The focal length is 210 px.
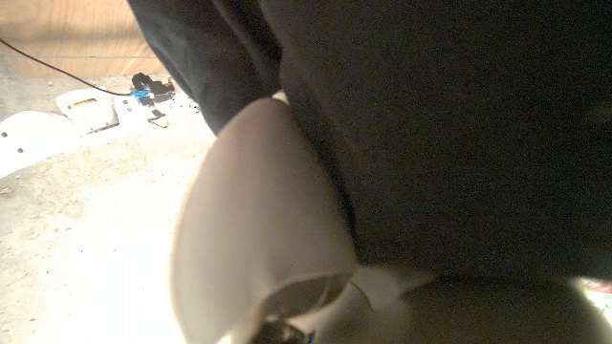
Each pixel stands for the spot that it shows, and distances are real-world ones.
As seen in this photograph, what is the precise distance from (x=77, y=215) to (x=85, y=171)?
4.89 inches

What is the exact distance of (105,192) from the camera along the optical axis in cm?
68.0

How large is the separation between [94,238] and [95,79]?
18.17 inches

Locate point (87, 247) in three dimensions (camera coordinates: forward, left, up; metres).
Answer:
(0.632, 0.654, -0.179)

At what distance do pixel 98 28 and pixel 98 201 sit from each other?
0.490 metres

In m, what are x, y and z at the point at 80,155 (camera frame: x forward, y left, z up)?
(0.655, 0.698, 0.077)

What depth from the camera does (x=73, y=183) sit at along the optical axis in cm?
63.3

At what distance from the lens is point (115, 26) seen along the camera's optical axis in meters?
0.414

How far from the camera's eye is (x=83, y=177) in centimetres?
65.1

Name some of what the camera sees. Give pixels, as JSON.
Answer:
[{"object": "dark shorts", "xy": [431, 124]}]

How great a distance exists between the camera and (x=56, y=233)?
59.6cm

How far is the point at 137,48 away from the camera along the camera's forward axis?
0.553 meters

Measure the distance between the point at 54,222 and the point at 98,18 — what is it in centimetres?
55.0

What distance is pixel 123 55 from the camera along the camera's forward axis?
58.0 centimetres

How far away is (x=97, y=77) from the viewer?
2.225 feet
